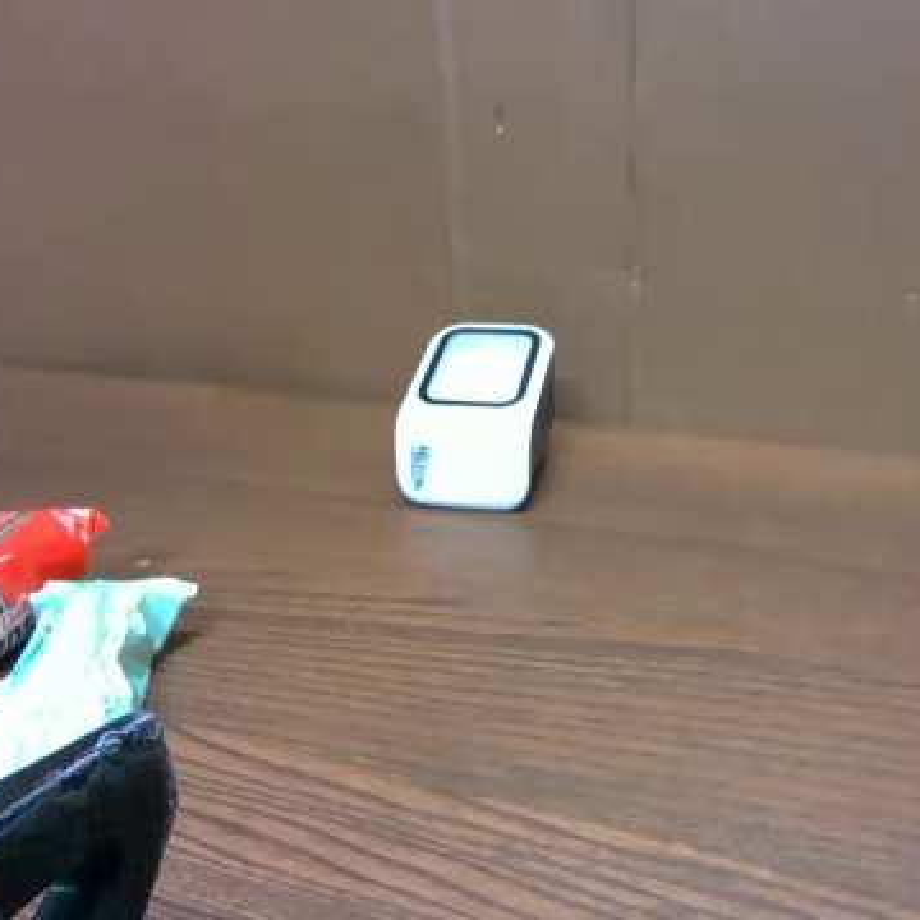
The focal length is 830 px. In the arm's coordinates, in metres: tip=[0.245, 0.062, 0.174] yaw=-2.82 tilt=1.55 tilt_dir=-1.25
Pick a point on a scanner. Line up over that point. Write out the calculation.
Scanner: at (476, 415)
Where the gripper would land: below the image
Error right in the image ≈ -0.063 m
Error up in the image ≈ 0.410 m
Image right, in the arm's axes = (cos(yaw), sin(yaw)) = (cos(-2.82), sin(-2.82)) = (-0.949, -0.316)
Image up, in the arm's axes = (-sin(yaw), cos(yaw)) = (0.316, -0.949)
Move = error right * image right + error up * image up = -0.063 * (-0.949, -0.316) + 0.410 * (0.316, -0.949) = (0.189, -0.369) m
Goal = tip + move = (0.245, 0.062) + (0.189, -0.369) = (0.434, -0.307) m
Distance to move = sqrt(0.189^2 + (-0.369)^2) = 0.415 m
Lined up before moving (within 0.02 m)? 0.415 >= 0.02, so no
